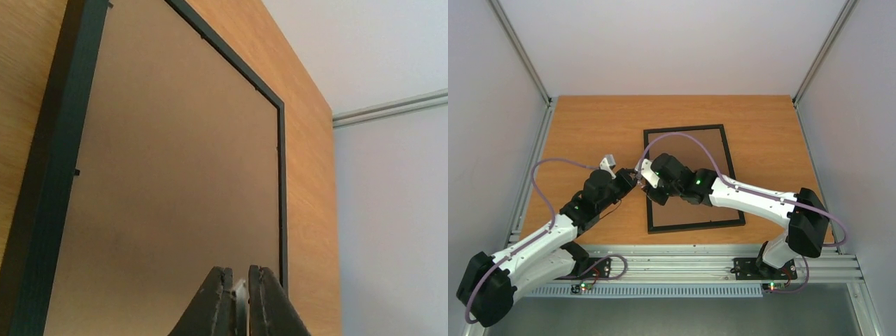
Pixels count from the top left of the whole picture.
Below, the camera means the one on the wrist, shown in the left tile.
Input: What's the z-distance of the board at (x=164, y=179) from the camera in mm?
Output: approx. 294 millimeters
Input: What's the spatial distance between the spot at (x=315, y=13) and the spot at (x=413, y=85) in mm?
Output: approx. 319 millimeters
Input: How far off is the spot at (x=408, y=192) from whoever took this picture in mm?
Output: approx. 732 millimeters
